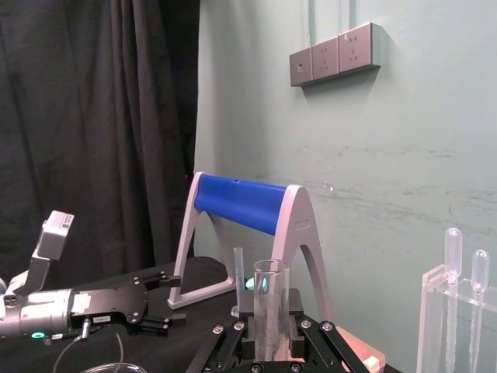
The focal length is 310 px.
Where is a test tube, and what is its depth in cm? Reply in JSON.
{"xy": [272, 333], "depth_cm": 14.6}
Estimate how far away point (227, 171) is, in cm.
129.3
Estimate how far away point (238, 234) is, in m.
1.270
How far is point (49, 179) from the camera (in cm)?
110.1
